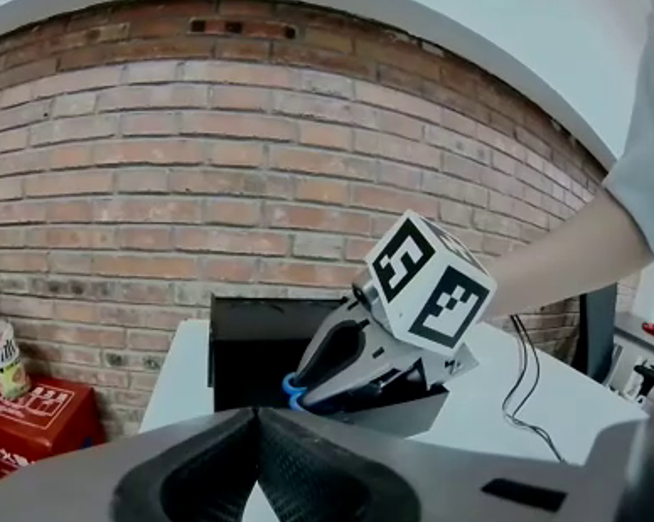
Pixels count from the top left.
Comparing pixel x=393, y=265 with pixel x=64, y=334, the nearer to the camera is pixel x=393, y=265.
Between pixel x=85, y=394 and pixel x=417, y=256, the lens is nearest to pixel x=417, y=256.
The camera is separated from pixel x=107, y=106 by 36 centimeters.
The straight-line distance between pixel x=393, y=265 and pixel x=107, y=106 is 61 centimeters.
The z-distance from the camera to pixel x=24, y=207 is 31 centimeters.
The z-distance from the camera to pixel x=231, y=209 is 48 centimeters.
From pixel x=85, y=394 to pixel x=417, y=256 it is 72 centimeters.
